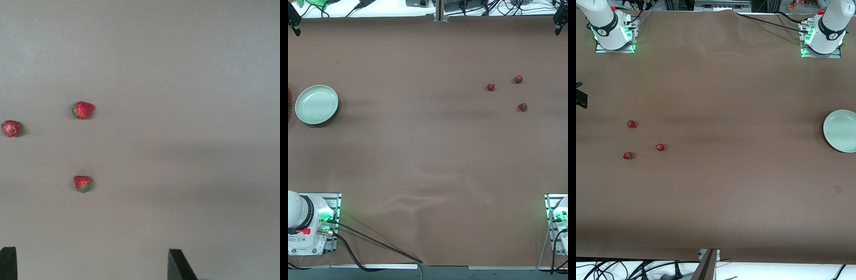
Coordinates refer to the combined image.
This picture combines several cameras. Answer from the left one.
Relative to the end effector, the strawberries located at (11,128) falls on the left.
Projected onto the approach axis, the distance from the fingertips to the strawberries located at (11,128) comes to 12.9in.
